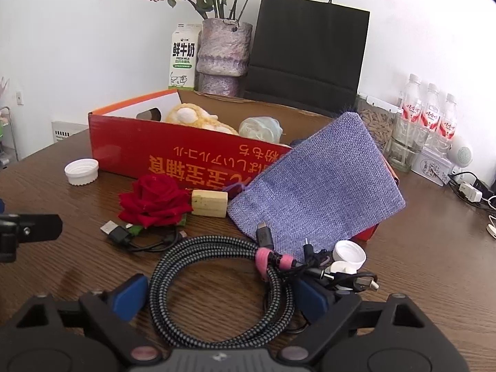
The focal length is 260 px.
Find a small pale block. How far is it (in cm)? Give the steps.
Position in the image: (209, 203)
Edge pixels: (191, 202), (227, 205)
Apparent span = √((227 - 191)² + (205 - 202)²) = 36 px
Real span ≈ 3.2 cm
Distance = focal length · real span / apparent span = 260 · 3.2 / 36 = 23.1 cm
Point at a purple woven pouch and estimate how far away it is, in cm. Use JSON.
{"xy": [316, 189], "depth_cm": 21.3}
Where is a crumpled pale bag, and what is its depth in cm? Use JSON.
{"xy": [261, 128], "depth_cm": 32.4}
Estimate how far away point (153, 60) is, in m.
0.711
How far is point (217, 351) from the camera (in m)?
0.057
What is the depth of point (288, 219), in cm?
22.4
